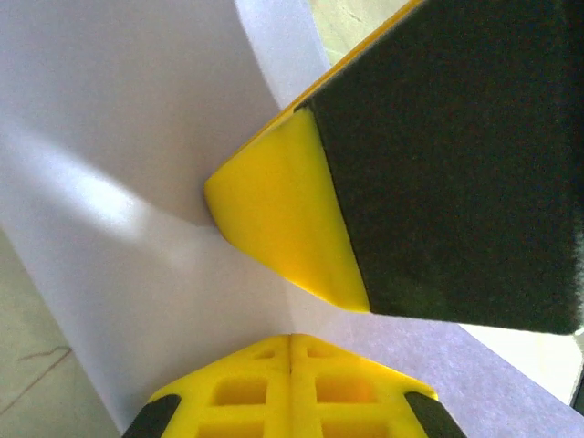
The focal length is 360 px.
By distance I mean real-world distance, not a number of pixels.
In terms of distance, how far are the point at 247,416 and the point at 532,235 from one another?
5.1 centimetres

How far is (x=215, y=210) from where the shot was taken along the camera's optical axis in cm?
7.9

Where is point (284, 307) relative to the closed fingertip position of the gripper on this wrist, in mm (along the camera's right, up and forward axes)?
(-1, 12, 3)

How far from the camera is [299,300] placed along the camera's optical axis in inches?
3.93

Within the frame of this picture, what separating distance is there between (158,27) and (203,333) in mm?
67

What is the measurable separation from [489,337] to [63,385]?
184 mm

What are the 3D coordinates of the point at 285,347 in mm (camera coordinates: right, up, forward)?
(0, -29, 82)

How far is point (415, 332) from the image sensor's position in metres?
0.128

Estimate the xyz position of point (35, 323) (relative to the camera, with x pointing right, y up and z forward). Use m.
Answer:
(-0.044, -0.018, 0.062)

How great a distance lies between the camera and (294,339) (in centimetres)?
8.6

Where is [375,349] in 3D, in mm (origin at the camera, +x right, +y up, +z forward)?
(29, -42, 116)

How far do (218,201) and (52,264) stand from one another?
0.106ft

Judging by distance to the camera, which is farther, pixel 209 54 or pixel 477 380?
pixel 477 380

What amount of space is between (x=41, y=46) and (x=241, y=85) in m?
0.041

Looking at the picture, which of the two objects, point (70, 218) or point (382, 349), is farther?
point (382, 349)

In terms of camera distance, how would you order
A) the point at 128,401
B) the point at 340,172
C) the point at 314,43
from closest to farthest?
the point at 340,172
the point at 128,401
the point at 314,43

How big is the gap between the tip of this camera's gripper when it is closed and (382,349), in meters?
0.040

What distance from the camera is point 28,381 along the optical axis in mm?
61

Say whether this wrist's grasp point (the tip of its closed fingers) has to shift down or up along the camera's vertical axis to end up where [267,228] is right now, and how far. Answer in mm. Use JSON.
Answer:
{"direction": "up", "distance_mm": 34}

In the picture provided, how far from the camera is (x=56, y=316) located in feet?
0.209

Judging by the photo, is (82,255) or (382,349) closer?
(82,255)

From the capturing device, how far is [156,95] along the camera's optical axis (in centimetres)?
7.4

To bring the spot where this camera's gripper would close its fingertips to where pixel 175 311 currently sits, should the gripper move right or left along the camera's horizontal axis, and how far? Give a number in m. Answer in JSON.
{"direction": "left", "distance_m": 0.025}

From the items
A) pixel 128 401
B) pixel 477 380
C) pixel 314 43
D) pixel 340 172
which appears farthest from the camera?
pixel 477 380

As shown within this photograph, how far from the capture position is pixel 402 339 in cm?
12.3

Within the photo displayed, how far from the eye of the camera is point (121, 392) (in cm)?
7.1
